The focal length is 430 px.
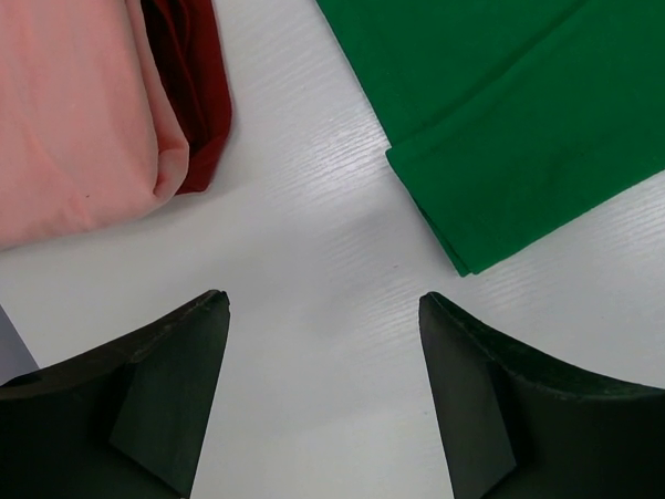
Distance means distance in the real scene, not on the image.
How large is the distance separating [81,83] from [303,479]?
10.51 inches

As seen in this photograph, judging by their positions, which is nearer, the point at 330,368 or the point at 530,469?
the point at 530,469

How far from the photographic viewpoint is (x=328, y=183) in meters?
0.237

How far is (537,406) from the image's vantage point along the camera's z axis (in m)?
0.063

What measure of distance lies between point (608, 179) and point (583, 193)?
12 millimetres

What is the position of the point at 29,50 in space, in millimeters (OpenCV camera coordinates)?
(-142, -93, 203)

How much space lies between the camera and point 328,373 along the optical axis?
267mm

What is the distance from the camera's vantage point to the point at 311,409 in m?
0.276

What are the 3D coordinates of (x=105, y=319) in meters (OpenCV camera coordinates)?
(-0.158, 0.049, 0.301)

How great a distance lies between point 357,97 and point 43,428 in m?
0.199

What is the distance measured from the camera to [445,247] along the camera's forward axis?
0.225 meters

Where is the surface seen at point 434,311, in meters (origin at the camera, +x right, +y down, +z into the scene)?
(0.030, 0.018, 0.129)

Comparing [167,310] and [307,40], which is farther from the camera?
[167,310]

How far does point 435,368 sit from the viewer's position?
0.420ft

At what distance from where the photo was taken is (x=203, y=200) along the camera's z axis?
0.851 ft

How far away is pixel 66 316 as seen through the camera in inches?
12.20

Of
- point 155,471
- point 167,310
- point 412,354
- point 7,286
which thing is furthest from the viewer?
point 7,286

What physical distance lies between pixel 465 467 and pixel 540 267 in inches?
5.84

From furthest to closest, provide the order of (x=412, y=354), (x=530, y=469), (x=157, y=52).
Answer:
(x=412, y=354) > (x=157, y=52) > (x=530, y=469)

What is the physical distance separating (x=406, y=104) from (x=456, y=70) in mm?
28

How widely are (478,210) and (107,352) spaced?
0.179m

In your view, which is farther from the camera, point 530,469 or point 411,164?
point 411,164

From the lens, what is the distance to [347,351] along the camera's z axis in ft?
0.850
